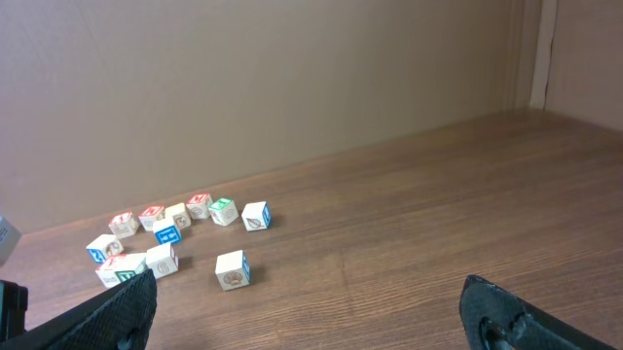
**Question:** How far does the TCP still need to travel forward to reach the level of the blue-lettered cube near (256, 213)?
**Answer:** 30.9 cm

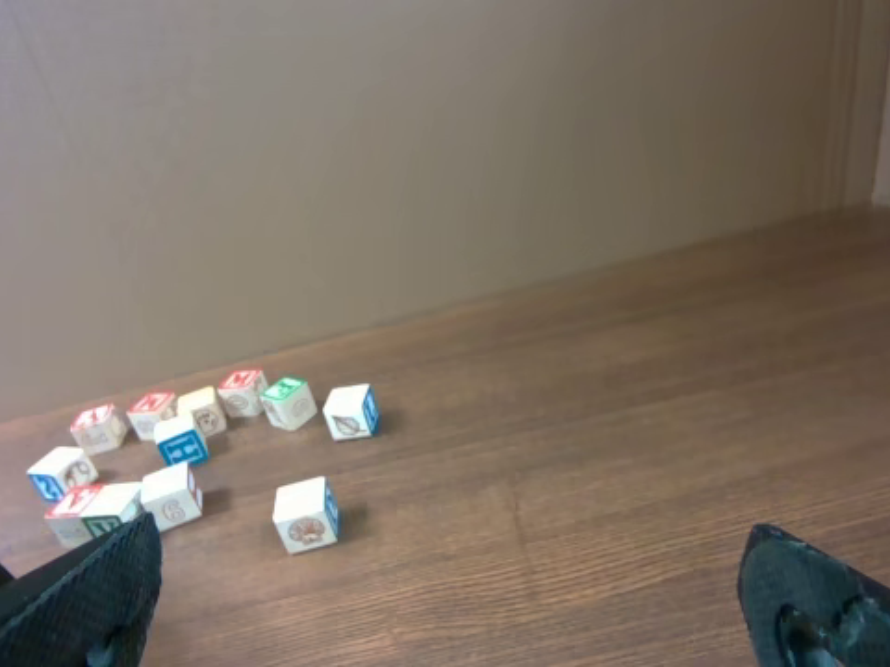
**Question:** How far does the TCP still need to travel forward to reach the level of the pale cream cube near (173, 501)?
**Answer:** 24.1 cm

